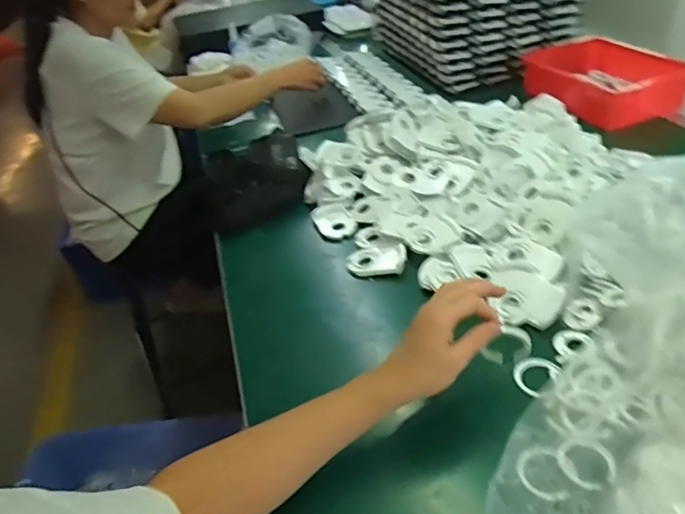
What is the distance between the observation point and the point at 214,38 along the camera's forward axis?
1750 millimetres

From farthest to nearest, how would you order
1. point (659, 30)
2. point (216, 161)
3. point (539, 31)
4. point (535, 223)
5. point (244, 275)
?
point (659, 30), point (539, 31), point (216, 161), point (244, 275), point (535, 223)

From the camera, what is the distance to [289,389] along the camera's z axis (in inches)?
25.13

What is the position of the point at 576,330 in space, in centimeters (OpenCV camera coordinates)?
(27.6, 8.7, 61.6)

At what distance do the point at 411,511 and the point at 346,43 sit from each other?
170.2 cm

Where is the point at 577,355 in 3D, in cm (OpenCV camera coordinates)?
(25.9, 10.9, 57.5)

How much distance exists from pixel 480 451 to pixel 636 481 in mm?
159

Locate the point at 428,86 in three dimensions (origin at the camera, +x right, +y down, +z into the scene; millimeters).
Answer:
(225, -444, 1356)

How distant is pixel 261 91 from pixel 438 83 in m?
0.451

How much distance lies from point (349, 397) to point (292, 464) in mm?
78

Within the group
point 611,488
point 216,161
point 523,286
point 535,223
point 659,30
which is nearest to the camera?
point 611,488

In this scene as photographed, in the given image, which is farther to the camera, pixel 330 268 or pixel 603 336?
pixel 330 268

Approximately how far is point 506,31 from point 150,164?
3.015 ft

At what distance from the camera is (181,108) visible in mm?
1125

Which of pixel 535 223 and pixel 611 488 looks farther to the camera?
pixel 535 223

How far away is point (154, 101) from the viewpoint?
3.577 feet

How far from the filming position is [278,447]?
0.469 metres

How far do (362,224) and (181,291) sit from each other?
46.33 inches

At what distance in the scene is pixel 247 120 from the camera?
1297 millimetres

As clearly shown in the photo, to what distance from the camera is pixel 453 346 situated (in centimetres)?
49.1

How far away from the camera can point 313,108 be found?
4.608ft

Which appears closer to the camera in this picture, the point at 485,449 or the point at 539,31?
the point at 485,449

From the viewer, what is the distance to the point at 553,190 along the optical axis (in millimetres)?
762
